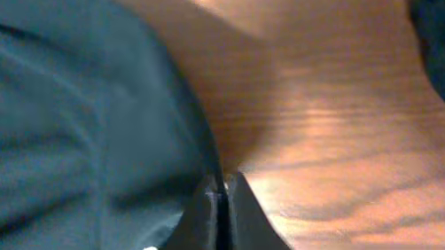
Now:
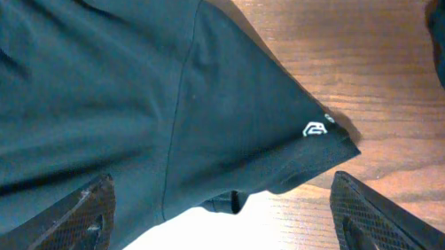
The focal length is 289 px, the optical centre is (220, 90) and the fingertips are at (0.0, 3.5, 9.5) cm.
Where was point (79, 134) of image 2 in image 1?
[0, 182]
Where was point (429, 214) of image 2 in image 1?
[431, 237]
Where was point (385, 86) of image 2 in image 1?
[369, 93]
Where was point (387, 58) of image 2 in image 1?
[369, 60]
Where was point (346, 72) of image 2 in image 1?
[323, 81]
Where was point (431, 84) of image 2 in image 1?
[420, 87]
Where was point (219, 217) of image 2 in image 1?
out of view
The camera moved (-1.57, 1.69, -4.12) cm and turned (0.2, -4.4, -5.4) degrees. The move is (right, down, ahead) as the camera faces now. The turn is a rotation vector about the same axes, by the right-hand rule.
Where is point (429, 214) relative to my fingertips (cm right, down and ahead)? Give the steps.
Match in image 1: (431, 237)
Lens distortion: small
With the camera's turn undone = (431, 237) rotated by (-0.2, 4.4, 5.4) degrees = (451, 269)
Disparity in y = 269 − 214 = 55 px
Pixels from centre = 269 − 90 = 179 px
Depth = (focal length × move down − pixels from centre × move ahead) ÷ disparity = (289 × 1.69 − 179 × (-4.12)) ÷ 55 = (488.41 − (-737.48)) ÷ 55 = 1225.89 ÷ 55 = 22.3 cm
Right of the camera ≈ 16.4 cm
Down from the camera ≈ 9.6 cm
Offset = (right, down, depth) − fingertips = (16.4, 9.6, 22.3) − (0.0, 3.5, 9.5) = (16.4, 6.1, 12.8) cm
Between the fingers? no
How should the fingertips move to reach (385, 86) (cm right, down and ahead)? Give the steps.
Match in image 1: (369, 93)
Lens distortion: small
With the camera's turn undone = (369, 93) rotated by (-0.2, 4.4, 5.4) degrees = (397, 110)
Disparity in y = 110 − 86 = 24 px
Pixels from centre = 110 − 90 = 20 px
Depth = (focal length × move down − pixels from centre × move ahead) ÷ disparity = (289 × 1.69 − 20 × (-4.12)) ÷ 24 = (488.41 − (-82.4)) ÷ 24 = 570.81 ÷ 24 = 23.8 cm
Right of the camera = (x − centre x) × depth ÷ focal length = (385 − 220) × 23.8 ÷ 289 = 13.6 cm
Down from the camera = (y − centre y) × depth ÷ focal length = (86 − 90) × 23.8 ÷ 289 = -0.3 cm
Offset = (right, down, depth) − fingertips = (13.6, -0.3, 23.8) − (0.0, 3.5, 9.5) = (13.6, -3.8, 14.3) cm
Between the fingers? no
